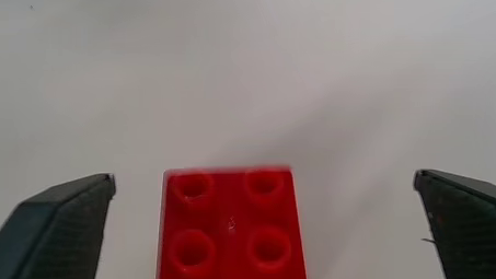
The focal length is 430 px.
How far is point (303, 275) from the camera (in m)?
0.096
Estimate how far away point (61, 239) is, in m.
0.073
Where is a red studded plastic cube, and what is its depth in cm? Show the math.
Pixel: (230, 263)
Opposite edges: (159, 256), (302, 252)
Size in the image = sqrt((302 - 159)**2 + (256 - 252)**2) = 143 px
Actual size ~ 3.3 cm
Distance from the camera = focal length * actual size / size in the image = 430 * 3.3 / 143 = 9.9 cm
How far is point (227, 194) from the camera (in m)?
0.108
